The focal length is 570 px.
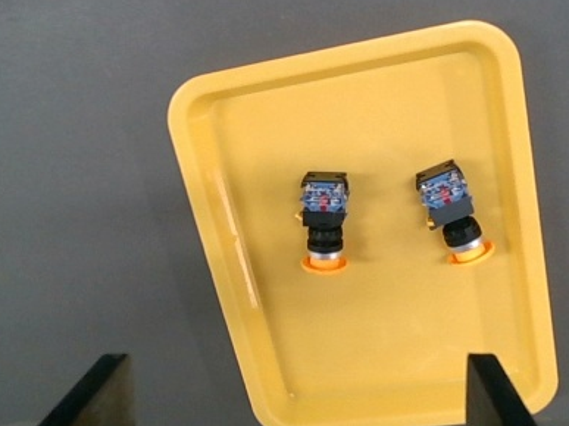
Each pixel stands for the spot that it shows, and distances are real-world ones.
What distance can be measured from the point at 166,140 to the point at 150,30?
90 millimetres

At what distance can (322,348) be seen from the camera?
1.720ft

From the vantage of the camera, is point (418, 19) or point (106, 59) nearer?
point (418, 19)

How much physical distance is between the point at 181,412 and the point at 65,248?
7.71 inches

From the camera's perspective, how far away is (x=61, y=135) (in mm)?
500

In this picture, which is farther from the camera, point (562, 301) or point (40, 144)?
point (40, 144)

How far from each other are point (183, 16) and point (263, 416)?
1.160 ft

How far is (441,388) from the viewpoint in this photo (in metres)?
0.511

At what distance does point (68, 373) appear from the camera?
0.591m

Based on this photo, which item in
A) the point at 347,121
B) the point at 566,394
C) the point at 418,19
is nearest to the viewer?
the point at 418,19

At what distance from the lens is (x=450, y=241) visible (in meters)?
0.433

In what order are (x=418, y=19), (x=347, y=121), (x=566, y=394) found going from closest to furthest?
1. (x=418, y=19)
2. (x=347, y=121)
3. (x=566, y=394)

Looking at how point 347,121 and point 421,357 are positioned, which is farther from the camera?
point 421,357

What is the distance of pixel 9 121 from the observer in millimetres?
505

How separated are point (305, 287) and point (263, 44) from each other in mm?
210

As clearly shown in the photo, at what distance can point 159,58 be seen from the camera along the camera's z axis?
45.9 cm

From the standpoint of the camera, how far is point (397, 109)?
435 millimetres

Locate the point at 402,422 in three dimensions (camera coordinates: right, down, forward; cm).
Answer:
(10.4, 18.4, 50.6)

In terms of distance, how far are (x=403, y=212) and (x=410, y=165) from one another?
41mm

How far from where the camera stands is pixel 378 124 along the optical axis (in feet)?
1.450

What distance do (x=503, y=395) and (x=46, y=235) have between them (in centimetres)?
49.3

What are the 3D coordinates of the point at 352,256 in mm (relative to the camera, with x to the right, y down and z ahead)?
(58, 36, 487)

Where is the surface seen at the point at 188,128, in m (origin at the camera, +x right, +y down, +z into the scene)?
(-0.073, -0.066, 0.443)
